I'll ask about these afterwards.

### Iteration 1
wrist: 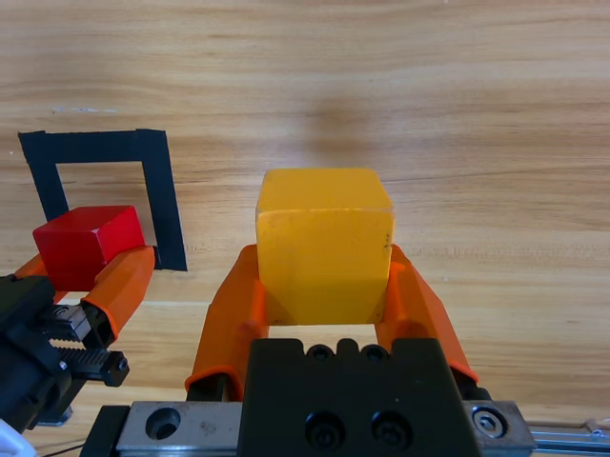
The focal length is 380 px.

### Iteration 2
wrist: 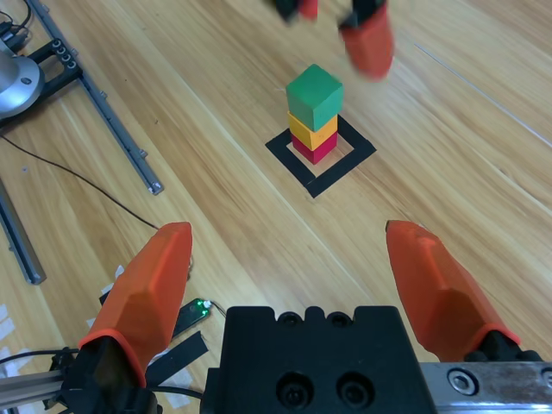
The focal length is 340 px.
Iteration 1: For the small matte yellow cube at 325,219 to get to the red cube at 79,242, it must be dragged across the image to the left.
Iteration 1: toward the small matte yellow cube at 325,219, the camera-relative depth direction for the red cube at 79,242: closer
